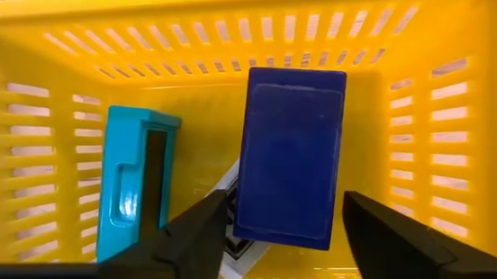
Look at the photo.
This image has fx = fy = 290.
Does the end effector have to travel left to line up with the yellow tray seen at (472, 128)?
No.

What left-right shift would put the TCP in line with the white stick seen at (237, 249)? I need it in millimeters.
About 19 millimeters left, I think.

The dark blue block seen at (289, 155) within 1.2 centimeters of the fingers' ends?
No.

